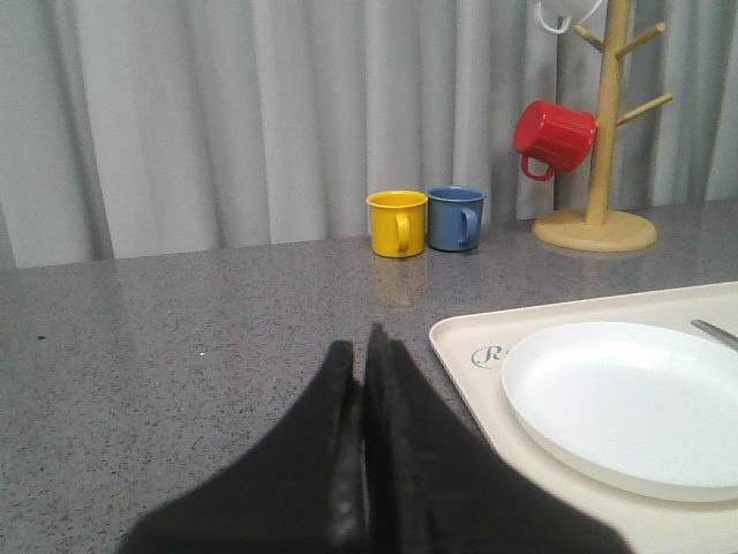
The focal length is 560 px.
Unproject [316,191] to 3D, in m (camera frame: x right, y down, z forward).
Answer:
(-0.071, -0.080, 0.752)

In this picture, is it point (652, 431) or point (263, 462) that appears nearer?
point (263, 462)

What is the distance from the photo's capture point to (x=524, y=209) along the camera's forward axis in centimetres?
82.2

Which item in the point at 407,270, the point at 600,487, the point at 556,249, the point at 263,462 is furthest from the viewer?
the point at 556,249

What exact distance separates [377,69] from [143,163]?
312 mm

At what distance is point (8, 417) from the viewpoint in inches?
16.42

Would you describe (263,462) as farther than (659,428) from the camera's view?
No

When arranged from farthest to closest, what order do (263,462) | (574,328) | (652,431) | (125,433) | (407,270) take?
(407,270) → (574,328) → (125,433) → (652,431) → (263,462)

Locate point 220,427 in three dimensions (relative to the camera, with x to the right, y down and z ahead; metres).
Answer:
(-0.103, 0.122, 0.394)

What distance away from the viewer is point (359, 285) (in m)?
0.619

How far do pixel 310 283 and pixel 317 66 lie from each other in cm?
28.3

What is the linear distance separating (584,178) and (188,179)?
547 mm

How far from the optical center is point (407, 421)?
84 millimetres

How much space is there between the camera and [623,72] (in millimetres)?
670

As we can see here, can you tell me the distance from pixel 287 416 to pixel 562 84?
806 millimetres

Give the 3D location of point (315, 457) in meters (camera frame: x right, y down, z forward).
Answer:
(-0.007, 0.026, 0.073)

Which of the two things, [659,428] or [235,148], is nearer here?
[659,428]

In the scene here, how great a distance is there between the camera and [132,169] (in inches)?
27.51

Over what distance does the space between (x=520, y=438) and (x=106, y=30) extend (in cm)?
60.8

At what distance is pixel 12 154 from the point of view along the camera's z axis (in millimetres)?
668

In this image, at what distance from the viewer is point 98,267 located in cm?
70.5

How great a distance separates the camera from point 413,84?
739 mm

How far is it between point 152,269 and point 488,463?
682mm
